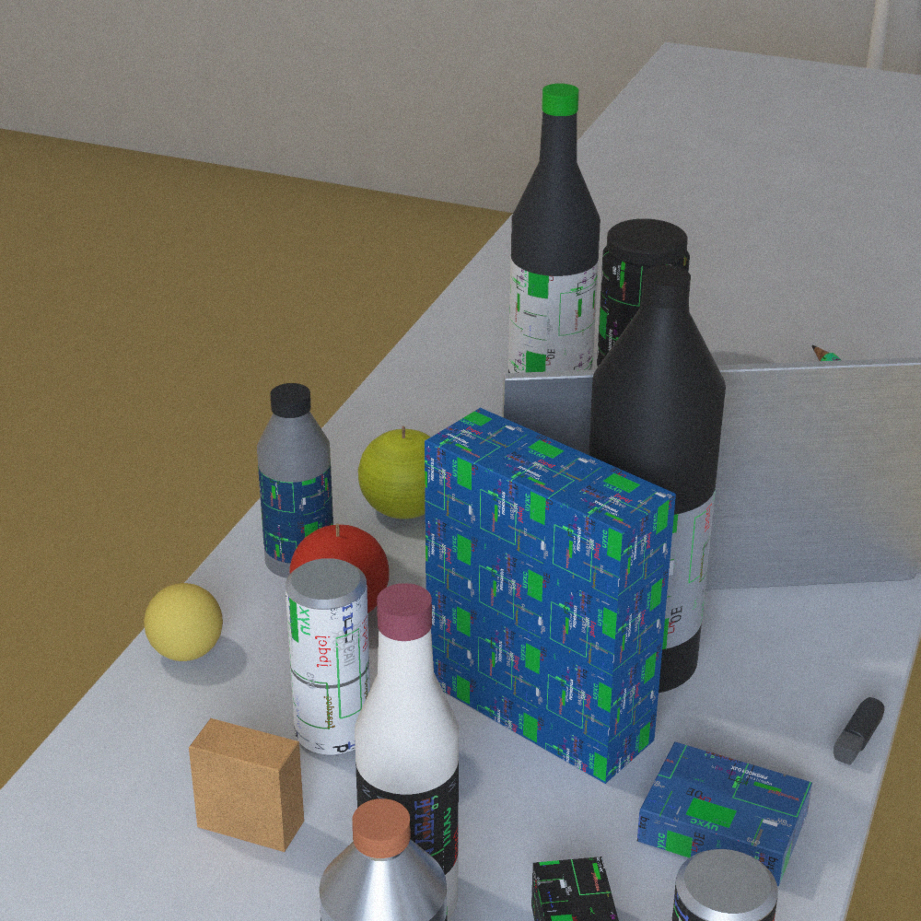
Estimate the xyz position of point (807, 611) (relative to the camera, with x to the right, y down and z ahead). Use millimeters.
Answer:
(265, 115, 1295)

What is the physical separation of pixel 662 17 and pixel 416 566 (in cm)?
237.9

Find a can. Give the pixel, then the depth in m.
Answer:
(328, 653), 1.103 m

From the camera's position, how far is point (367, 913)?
0.877 metres

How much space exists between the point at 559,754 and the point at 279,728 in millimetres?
196

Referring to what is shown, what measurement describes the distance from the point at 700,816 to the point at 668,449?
0.234 meters

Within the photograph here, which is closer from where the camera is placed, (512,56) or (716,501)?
(716,501)

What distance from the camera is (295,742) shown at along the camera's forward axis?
1.064m

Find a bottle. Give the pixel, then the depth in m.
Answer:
[411, 731], 0.946 m

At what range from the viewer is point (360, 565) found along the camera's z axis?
4.082 ft

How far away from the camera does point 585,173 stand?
2.002 m

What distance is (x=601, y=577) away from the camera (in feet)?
3.450

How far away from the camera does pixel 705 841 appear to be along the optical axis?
1064mm

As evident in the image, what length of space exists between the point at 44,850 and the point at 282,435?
1.155ft

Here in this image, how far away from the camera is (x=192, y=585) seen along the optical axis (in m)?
1.230

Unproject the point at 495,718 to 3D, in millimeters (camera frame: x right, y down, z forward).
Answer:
(24, 181, 1185)

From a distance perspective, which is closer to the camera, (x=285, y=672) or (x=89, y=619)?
(x=285, y=672)

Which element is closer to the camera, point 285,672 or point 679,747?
point 679,747

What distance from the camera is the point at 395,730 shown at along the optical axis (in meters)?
0.947
